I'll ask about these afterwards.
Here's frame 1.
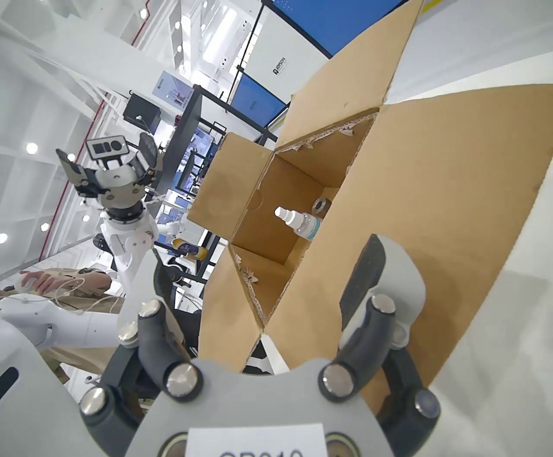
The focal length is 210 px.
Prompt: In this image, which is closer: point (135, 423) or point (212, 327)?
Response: Point (135, 423)

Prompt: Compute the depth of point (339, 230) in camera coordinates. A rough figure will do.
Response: About 18 centimeters

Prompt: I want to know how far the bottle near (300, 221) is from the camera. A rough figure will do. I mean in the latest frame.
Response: About 33 centimeters

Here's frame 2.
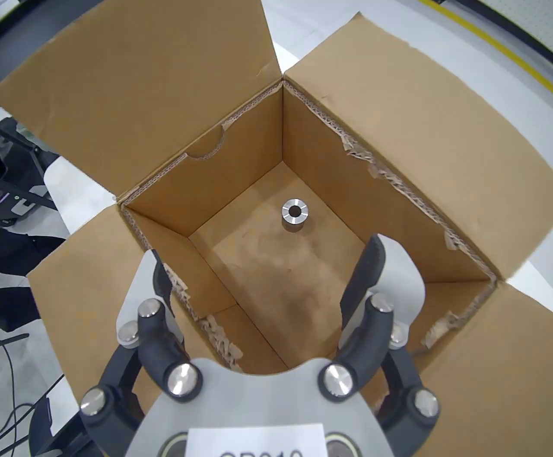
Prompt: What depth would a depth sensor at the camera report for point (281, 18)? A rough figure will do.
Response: About 136 centimeters

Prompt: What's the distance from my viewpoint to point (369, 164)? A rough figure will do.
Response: About 21 centimeters

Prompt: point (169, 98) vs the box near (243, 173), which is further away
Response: The box near (243, 173)

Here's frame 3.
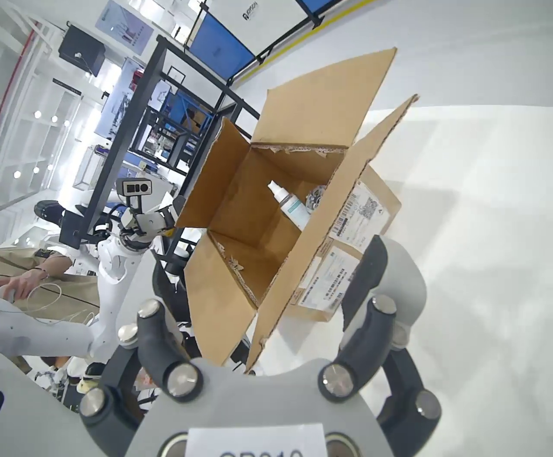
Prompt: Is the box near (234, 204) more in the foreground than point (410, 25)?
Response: Yep

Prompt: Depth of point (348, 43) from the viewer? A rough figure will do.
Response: About 177 centimeters

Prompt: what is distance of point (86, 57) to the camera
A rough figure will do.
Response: About 287 centimeters

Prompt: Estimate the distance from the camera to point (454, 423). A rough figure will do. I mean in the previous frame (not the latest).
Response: About 14 centimeters

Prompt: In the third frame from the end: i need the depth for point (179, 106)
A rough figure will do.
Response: About 360 centimeters

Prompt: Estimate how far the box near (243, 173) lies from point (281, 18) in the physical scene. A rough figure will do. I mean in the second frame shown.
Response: About 175 centimeters

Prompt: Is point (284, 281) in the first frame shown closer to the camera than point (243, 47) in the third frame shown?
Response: Yep

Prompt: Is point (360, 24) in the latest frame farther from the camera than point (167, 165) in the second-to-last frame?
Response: Yep

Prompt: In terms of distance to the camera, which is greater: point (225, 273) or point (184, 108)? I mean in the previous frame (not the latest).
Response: Point (225, 273)

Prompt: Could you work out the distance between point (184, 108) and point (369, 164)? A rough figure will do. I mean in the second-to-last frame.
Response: About 19 centimeters

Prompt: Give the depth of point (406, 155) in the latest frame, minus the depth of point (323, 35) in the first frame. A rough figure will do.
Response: -193 centimeters

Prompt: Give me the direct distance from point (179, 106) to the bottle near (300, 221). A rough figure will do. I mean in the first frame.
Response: About 426 centimeters

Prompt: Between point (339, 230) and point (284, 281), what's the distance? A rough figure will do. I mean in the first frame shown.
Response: About 24 centimeters

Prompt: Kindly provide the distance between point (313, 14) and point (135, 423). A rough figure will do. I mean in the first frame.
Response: About 318 centimeters

